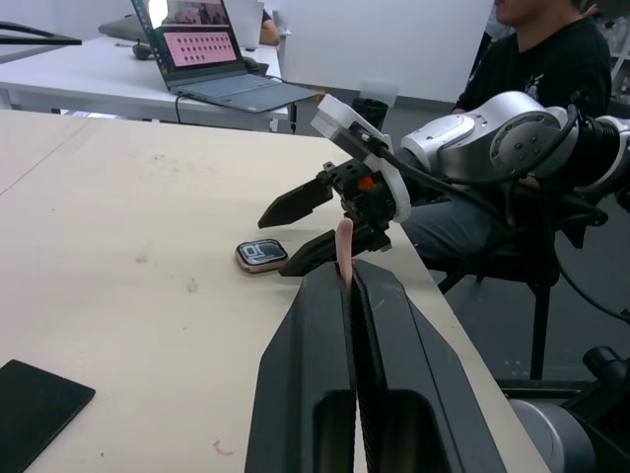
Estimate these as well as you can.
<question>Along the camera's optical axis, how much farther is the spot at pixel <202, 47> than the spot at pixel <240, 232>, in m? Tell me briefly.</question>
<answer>The spot at pixel <202, 47> is farther by 0.573 m.</answer>
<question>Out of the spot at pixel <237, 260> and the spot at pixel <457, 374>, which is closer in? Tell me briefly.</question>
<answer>The spot at pixel <457, 374>.</answer>
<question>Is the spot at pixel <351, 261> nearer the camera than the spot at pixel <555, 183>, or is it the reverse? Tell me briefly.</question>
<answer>It's the spot at pixel <351, 261>.</answer>
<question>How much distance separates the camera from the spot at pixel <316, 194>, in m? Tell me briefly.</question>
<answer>It's roughly 0.353 m from the lens.</answer>
